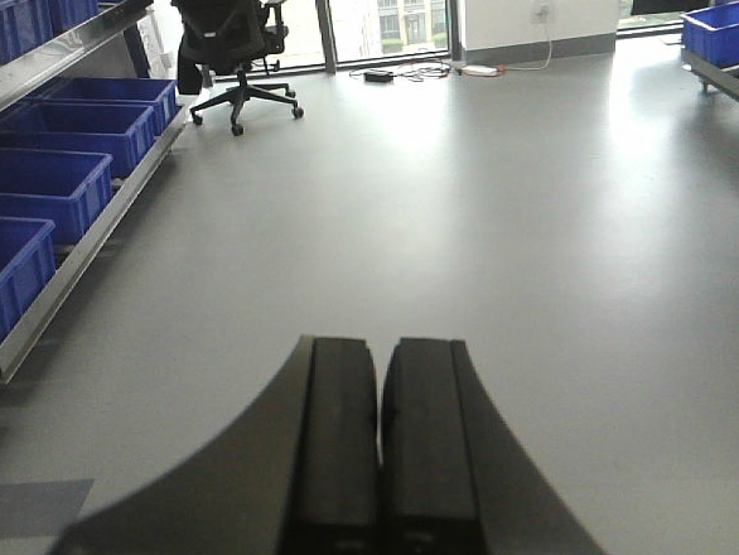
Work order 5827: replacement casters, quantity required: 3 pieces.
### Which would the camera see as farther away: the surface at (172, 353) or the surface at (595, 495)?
surface at (172, 353)

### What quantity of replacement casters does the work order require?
3 pieces

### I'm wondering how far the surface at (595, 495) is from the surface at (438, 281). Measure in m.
0.81

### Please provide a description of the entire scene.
The view shows a largely empty room with a smooth grey floor, and two dark gripper fingers in the foreground. Blue plastic bins rest on metal racks at the left and at the upper right. A black office chair on casters stands near the windows at the back, with some cables on the floor nearby.

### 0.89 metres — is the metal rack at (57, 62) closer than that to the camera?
No

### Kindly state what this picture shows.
The picture shows an open grey floor seen past a dark gripper, with blue bins on metal racks at the sides and a black office chair near the windows.

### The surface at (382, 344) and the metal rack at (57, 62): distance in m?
1.34

